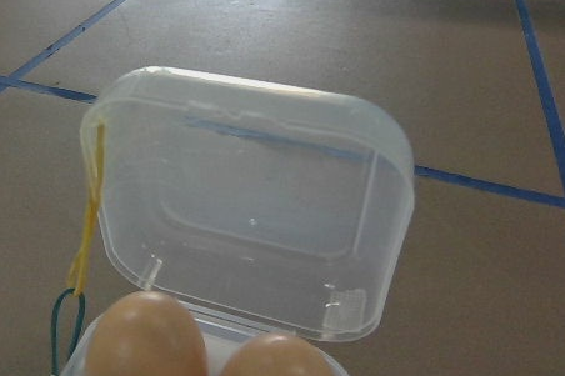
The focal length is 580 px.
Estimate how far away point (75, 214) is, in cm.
32.8
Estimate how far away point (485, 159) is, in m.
0.381
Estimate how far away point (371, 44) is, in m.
0.533
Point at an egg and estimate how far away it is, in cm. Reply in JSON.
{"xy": [146, 341], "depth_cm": 18.5}
